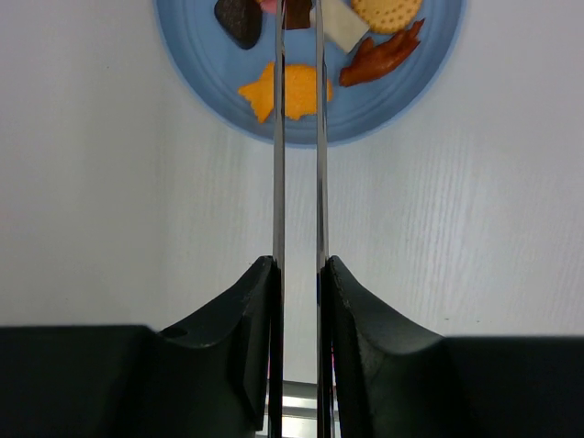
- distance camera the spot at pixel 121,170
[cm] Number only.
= 27.5
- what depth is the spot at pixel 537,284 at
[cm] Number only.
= 27.6
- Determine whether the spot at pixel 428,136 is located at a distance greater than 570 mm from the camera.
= no
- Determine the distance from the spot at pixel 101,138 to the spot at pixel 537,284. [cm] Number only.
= 35.5
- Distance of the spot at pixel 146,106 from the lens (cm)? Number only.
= 26.5
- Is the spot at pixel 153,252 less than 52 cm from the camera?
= yes
